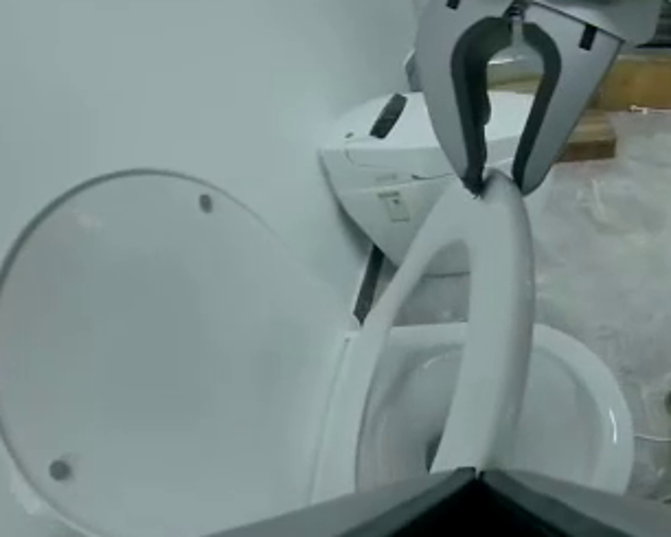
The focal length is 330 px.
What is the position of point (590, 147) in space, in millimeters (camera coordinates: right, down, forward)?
(981, -547, 1054)

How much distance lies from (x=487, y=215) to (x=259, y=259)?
327 millimetres

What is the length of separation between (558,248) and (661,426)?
643 millimetres

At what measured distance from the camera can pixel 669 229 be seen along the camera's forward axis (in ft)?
2.366

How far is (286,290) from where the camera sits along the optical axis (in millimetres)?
470

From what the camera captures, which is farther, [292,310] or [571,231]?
[571,231]

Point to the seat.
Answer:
(498, 325)

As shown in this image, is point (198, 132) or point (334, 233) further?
point (334, 233)

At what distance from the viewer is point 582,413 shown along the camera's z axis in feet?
1.054

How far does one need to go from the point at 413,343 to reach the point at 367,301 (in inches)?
24.63

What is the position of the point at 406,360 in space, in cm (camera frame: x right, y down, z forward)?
(10.7, 14.7, 51.1)

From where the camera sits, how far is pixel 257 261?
44.1cm

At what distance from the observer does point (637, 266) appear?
720 mm

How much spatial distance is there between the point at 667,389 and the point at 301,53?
1361 millimetres

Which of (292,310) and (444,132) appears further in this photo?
(292,310)

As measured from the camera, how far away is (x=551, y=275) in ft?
2.838

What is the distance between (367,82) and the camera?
125.7cm

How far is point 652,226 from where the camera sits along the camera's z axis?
2.505ft
